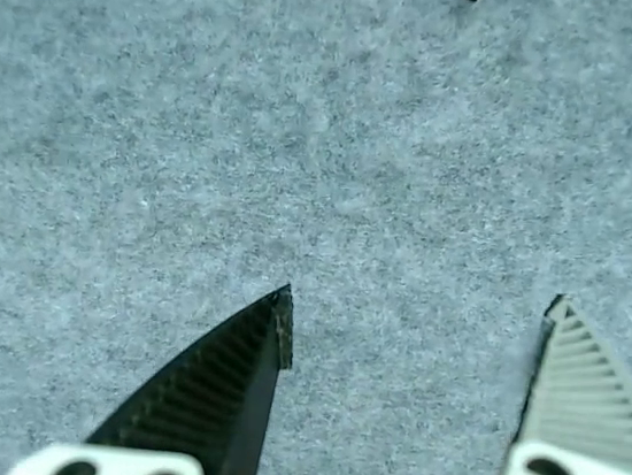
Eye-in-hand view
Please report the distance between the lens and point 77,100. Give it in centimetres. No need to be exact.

15cm

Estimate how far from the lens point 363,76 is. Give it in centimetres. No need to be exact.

14cm

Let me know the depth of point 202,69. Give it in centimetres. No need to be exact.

14cm

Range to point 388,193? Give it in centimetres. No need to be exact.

16cm

